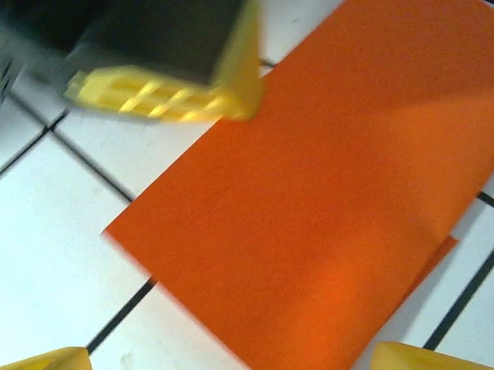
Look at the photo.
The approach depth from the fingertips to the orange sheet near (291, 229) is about 6.6 cm.
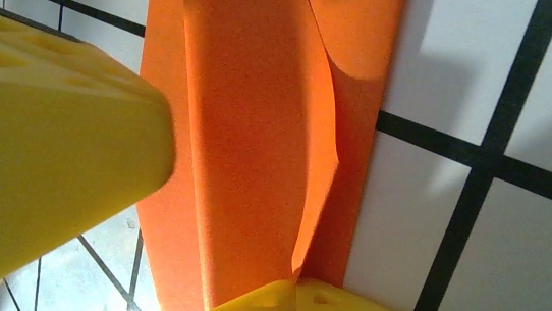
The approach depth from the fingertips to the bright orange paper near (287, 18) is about 2.6 cm.
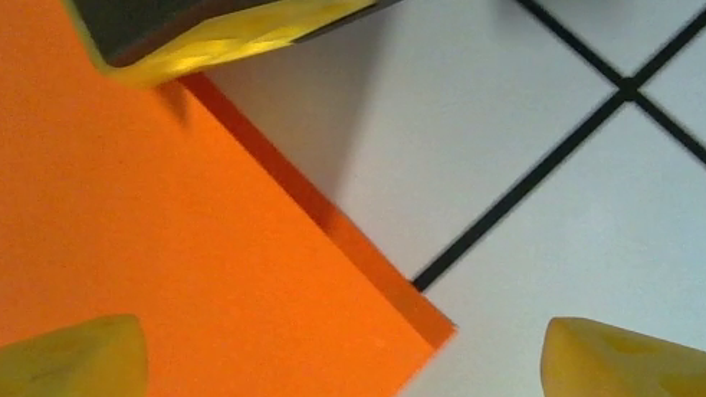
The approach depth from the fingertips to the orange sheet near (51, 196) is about 5.5 cm.
